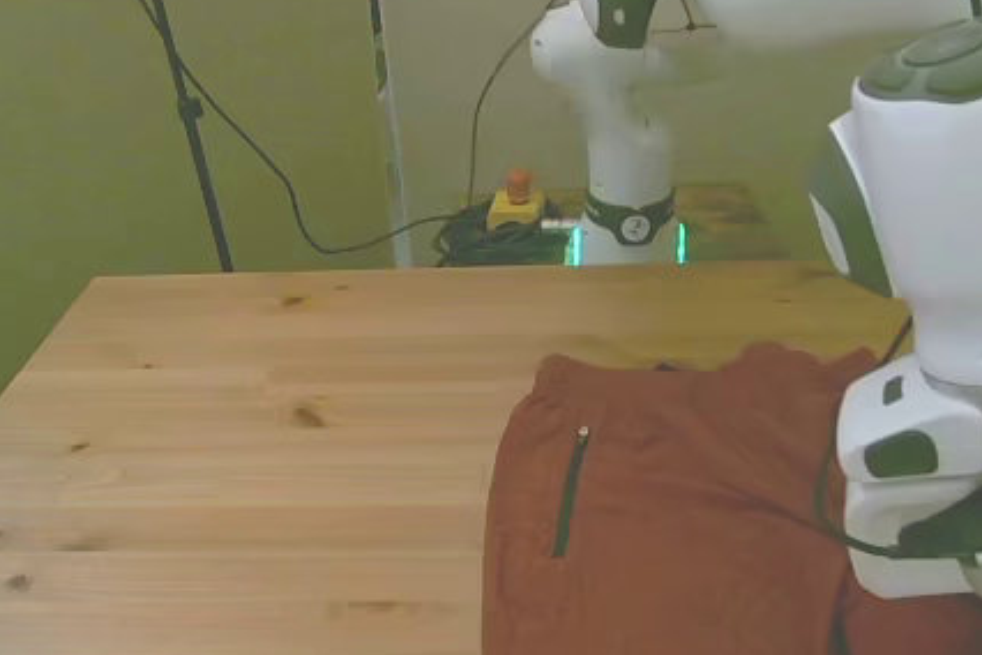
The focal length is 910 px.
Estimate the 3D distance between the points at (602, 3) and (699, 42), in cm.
9.7
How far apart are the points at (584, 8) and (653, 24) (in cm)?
5.9
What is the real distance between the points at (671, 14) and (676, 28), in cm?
1.5
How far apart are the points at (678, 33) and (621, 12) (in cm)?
5.6
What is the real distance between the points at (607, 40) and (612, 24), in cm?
1.5
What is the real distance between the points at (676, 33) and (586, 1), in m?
0.079
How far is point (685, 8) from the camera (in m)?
0.733
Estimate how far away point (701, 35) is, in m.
0.761
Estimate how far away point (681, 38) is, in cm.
76.0
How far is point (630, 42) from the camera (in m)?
0.757
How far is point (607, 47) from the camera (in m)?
0.767
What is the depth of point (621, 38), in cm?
75.3
